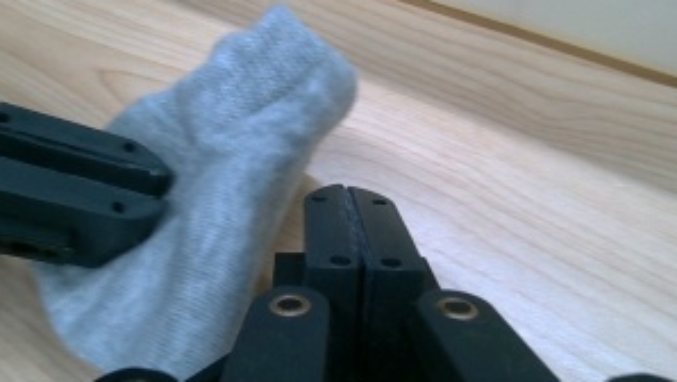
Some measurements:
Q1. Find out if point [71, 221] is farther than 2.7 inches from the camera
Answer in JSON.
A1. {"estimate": true}

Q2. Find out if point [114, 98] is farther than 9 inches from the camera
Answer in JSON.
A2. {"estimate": false}

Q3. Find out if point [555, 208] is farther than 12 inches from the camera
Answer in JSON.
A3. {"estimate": false}

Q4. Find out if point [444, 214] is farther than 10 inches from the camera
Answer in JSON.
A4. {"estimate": false}

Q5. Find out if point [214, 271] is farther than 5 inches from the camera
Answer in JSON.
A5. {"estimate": false}

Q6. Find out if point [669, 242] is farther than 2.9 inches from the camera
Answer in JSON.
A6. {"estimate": true}

